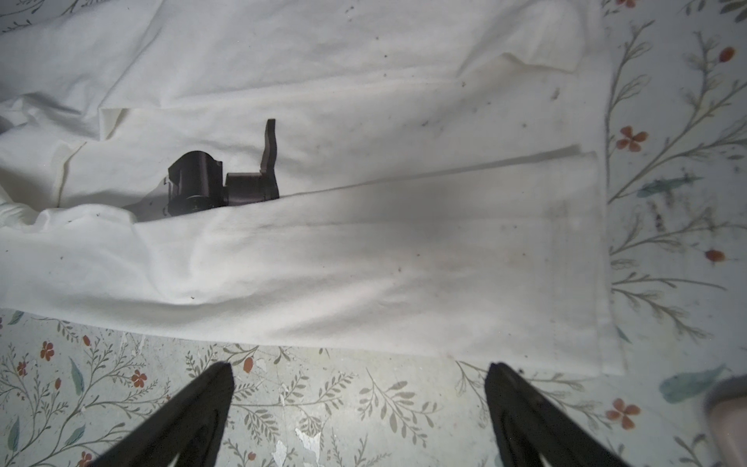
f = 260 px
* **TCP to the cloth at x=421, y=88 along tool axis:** 13 cm.
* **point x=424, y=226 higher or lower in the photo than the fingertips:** Higher.
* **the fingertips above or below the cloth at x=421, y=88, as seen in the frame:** Below.
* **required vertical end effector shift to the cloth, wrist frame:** Up 9 cm.
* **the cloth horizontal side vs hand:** Right.
